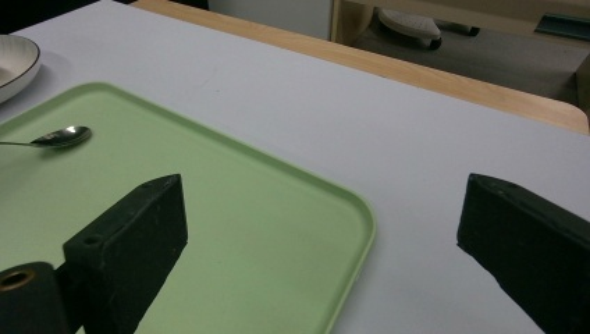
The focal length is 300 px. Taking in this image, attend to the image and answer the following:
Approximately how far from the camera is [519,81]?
1.411 metres

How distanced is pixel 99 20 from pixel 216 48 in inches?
9.36

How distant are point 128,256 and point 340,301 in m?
0.158

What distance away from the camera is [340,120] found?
12.97 inches

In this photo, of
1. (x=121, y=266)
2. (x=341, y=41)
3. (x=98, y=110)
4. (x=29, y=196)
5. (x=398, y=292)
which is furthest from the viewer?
(x=341, y=41)

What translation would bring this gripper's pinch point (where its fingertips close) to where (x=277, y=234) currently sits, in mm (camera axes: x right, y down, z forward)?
(-22, 46, 121)

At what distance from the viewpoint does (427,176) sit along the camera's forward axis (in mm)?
276

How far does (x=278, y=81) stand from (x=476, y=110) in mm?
234

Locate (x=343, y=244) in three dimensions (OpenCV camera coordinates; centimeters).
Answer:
(3.6, 5.8, 22.8)

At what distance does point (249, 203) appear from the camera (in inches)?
9.95

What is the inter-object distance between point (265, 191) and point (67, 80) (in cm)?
32.0

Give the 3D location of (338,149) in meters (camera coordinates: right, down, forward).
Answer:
(0.044, -0.017, 0.300)

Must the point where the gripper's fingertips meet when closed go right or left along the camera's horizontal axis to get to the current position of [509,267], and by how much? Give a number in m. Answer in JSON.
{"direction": "right", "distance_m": 0.048}

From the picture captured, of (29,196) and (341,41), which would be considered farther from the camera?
(341,41)

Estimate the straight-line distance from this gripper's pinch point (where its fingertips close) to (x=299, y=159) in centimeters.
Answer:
17.8

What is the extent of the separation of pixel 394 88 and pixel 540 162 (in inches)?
6.63

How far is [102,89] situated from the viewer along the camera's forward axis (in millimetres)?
357

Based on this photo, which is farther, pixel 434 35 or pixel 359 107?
pixel 434 35

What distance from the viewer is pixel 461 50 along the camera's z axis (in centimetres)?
160.7

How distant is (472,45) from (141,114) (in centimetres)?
184.4

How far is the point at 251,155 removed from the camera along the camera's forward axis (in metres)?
0.286

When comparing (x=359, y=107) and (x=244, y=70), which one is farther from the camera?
(x=244, y=70)

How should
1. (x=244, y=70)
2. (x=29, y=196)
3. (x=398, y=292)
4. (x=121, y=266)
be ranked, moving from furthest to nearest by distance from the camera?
(x=244, y=70) → (x=29, y=196) → (x=398, y=292) → (x=121, y=266)

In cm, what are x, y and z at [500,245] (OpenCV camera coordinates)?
(5.6, 2.1, 8.1)

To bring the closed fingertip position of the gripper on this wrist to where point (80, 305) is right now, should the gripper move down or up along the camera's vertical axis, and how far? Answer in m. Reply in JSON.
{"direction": "down", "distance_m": 0.020}

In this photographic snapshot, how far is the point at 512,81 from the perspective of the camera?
1.411 metres

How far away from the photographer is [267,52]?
0.432m
